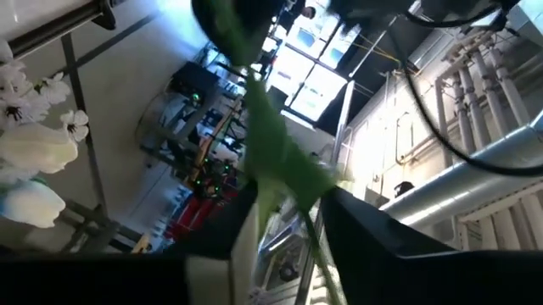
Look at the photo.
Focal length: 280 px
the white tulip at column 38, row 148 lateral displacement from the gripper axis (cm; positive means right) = -17.0
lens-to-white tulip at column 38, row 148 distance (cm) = 18.8
